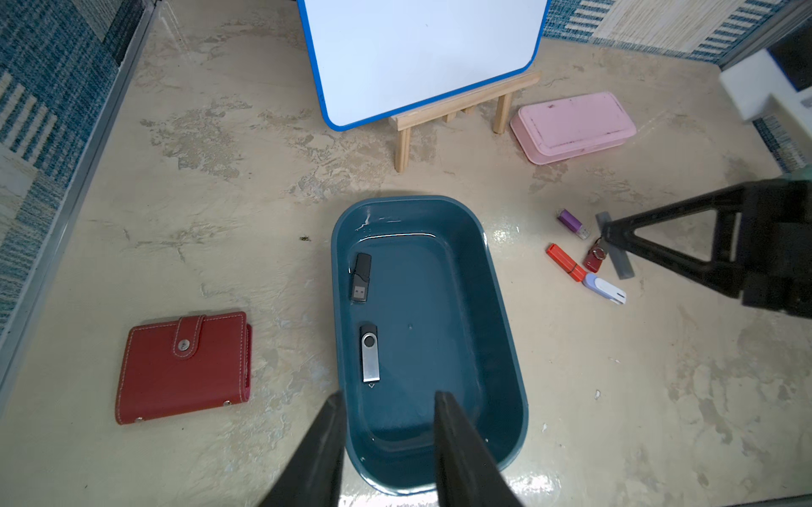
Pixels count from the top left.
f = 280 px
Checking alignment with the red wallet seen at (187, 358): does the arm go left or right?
left
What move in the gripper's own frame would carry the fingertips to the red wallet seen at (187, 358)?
left by 191 mm, down by 116 mm, forward by 128 mm
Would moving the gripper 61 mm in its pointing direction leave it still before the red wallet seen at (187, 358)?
yes
